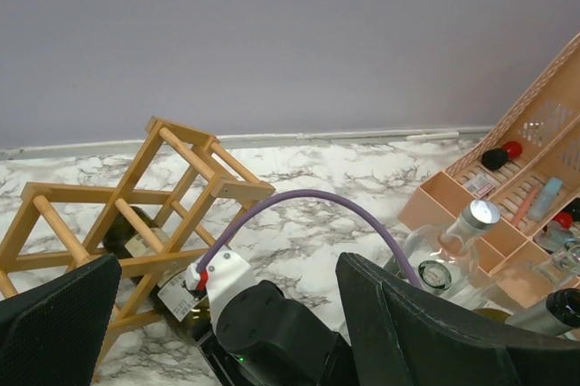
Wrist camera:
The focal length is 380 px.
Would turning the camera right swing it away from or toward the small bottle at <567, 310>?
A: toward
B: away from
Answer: A
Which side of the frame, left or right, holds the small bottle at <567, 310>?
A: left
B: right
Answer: B
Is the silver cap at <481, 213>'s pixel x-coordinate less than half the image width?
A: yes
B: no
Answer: B
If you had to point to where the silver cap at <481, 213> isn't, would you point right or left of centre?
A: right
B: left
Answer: B
